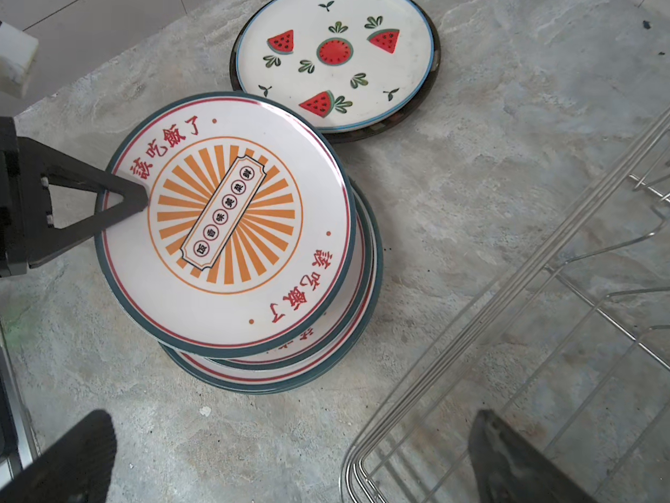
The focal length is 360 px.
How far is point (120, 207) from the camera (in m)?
0.244
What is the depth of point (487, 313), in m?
0.288
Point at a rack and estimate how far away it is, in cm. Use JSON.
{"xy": [641, 349], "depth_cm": 26.6}
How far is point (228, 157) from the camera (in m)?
0.279
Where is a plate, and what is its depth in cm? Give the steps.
Location: (227, 265)
Edge pixels: (205, 356), (248, 97)
Span in the image = √((248 − 205)² + (356 − 97)²) = 263 px
Actual span ≈ 17.9 cm
Depth = focal length × actual span / span in the image = 360 × 17.9 / 263 = 24.5 cm
